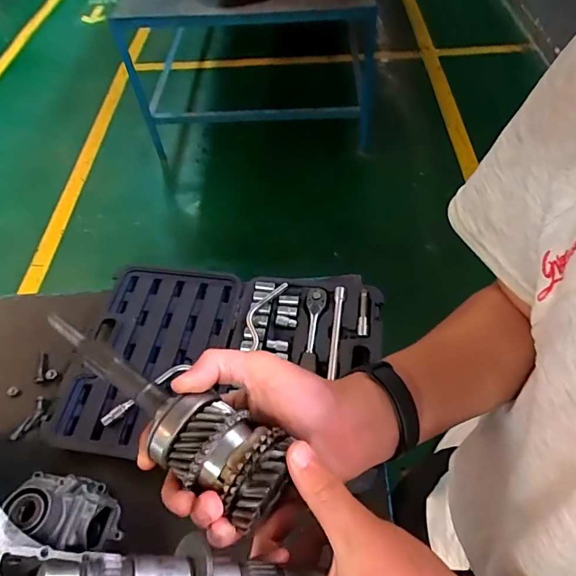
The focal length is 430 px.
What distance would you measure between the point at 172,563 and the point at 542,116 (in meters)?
0.322

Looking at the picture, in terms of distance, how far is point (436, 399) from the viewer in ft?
1.078

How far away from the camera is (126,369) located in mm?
283

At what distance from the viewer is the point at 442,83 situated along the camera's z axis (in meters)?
2.522

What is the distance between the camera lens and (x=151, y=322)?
2.870ft

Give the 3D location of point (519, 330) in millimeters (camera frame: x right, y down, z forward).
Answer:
(191, 35, 357)

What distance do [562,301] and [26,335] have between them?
941mm

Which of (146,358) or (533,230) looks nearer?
(533,230)

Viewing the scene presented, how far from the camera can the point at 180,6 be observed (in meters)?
1.713

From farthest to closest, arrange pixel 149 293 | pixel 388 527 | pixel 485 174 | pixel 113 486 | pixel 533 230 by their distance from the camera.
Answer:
pixel 149 293 → pixel 113 486 → pixel 485 174 → pixel 533 230 → pixel 388 527

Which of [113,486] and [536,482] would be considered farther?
[113,486]

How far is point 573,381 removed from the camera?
223mm

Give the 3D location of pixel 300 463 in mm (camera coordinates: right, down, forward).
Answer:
(7, 92, 228)

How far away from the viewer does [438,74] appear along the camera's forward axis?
8.305 ft

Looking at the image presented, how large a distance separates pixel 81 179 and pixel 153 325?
165.7cm

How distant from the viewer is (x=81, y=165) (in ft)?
7.330

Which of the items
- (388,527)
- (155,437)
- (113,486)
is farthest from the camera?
(113,486)

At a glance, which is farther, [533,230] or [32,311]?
[32,311]

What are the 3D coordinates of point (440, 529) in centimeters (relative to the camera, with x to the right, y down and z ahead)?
(15.3, 24.2, 43.5)

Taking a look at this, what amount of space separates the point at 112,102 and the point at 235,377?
96.89 inches

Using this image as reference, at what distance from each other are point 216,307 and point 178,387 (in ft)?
2.057

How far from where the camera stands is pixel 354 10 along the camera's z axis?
208.7 cm

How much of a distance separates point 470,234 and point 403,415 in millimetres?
163
